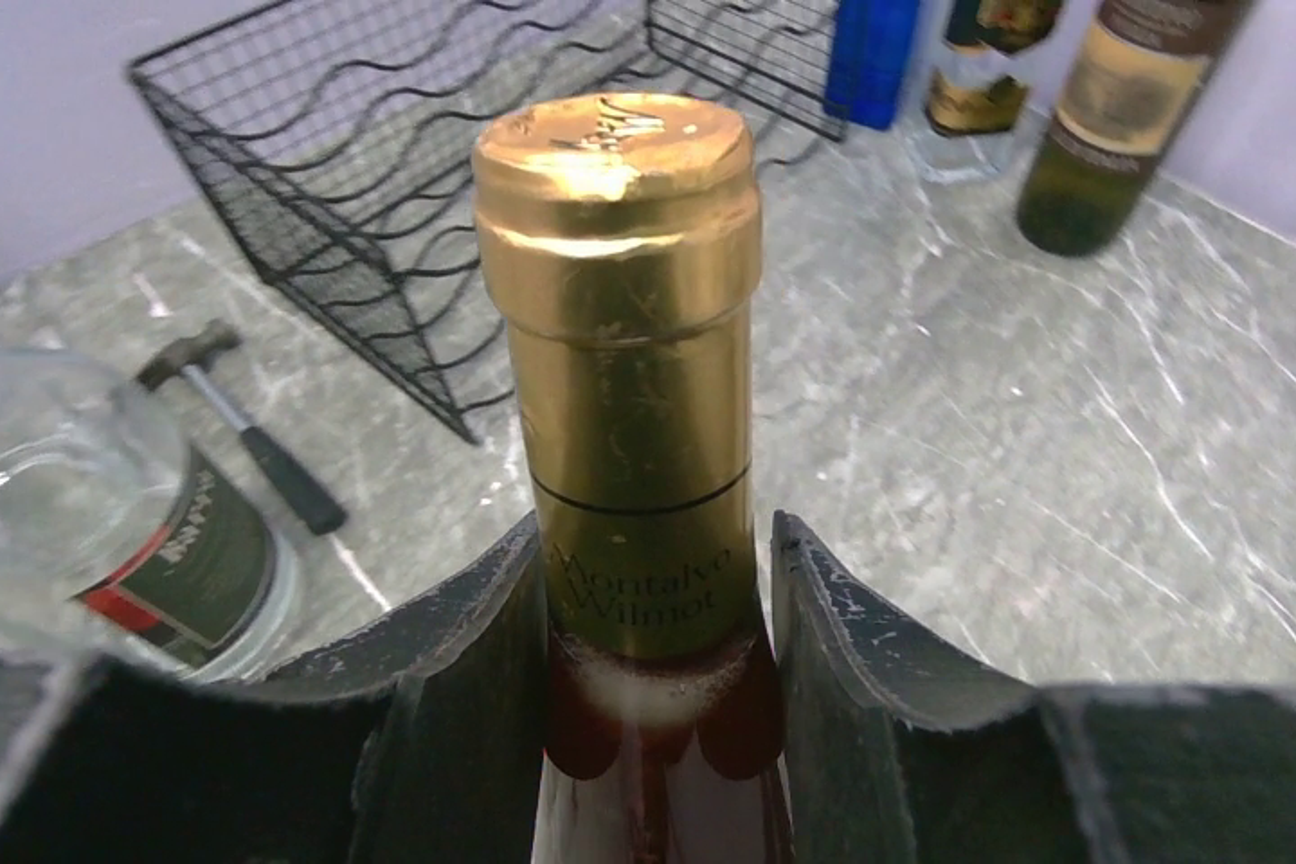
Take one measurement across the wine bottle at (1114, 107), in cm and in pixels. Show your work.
Real size ~ 6.7 cm
Edge pixels: (1068, 81), (1170, 139)
Size in pixels = sqrt((1170 - 1068)**2 + (139 - 81)**2) = 117 px
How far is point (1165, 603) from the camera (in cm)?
38.5
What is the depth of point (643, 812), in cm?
10.8
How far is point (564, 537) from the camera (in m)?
0.092
